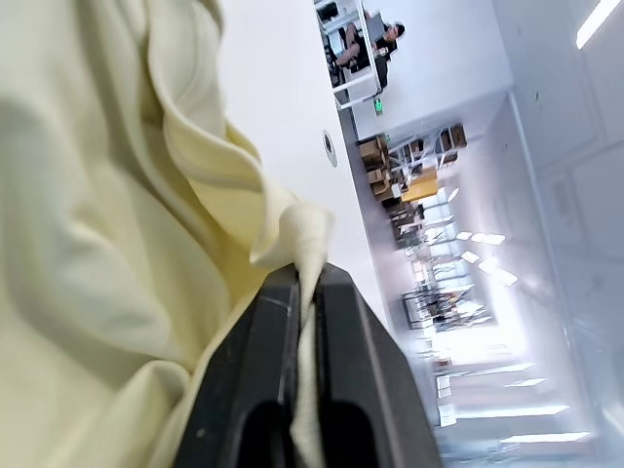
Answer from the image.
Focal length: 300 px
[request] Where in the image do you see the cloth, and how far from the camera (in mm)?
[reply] (117, 195), 102 millimeters
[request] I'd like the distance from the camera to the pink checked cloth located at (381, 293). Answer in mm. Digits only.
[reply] No pink checked cloth visible.
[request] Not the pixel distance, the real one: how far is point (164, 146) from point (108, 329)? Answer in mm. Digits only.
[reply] 74
